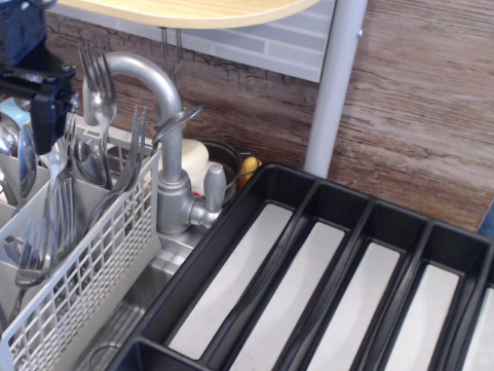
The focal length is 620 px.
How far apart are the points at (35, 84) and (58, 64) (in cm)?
2.5
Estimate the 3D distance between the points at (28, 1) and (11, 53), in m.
0.035
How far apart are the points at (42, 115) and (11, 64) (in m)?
0.038
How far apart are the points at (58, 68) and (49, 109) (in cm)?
2.7
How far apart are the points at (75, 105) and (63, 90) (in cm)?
1.3
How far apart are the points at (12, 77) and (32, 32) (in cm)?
3.5
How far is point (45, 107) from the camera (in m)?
0.413
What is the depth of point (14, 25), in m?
0.391
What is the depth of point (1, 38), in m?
0.391
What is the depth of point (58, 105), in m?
0.420
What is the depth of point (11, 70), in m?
0.406
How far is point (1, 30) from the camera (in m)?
0.387
